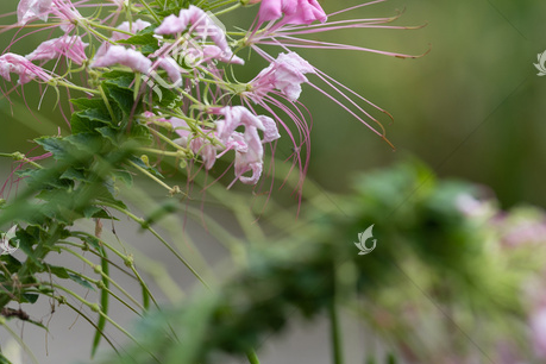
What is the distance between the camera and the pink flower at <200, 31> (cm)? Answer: 49.4 cm
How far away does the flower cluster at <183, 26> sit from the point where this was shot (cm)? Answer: 48.6 cm
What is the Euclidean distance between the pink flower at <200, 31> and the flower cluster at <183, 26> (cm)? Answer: 1.0 cm
